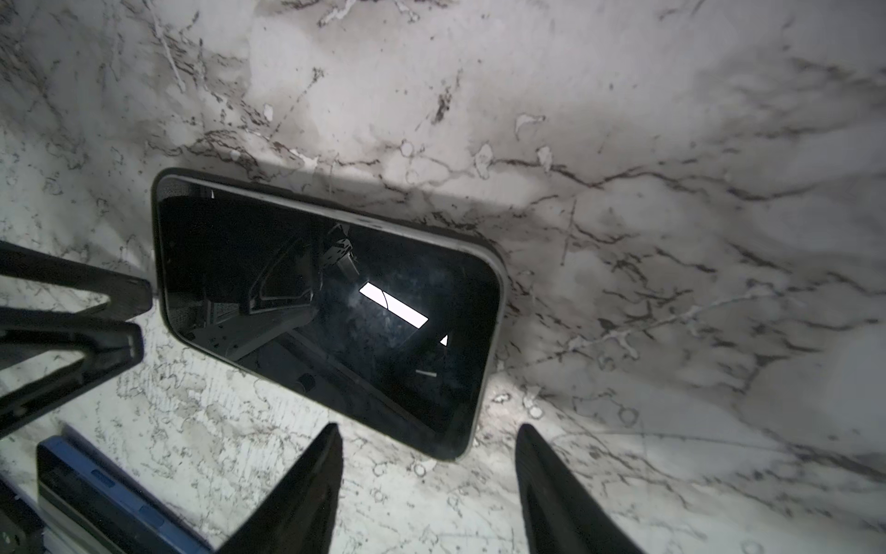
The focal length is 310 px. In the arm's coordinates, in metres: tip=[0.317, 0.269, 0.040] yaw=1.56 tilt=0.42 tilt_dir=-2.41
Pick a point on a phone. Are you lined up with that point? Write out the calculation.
Phone: at (355, 306)
Where the gripper would land: (442, 407)
Offset right in the picture: about -0.033 m
Offset up in the picture: about 0.033 m
Picture right, in the arm's axes = (cos(yaw), sin(yaw)) = (cos(1.56), sin(1.56)) = (0.011, 1.000)
Picture up, in the arm's axes = (-sin(yaw), cos(yaw)) = (-1.000, 0.011)
Move = offset right * picture right + offset up * picture up = -0.033 * (0.011, 1.000) + 0.033 * (-1.000, 0.011) = (-0.033, -0.033) m
Target = tip + move = (0.317, 0.269) + (-0.033, -0.033) = (0.284, 0.236) m
Distance to move = sqrt((-0.033)^2 + (-0.033)^2) = 0.047 m
Lined up (within 0.02 m)? 0.047 >= 0.02, so no
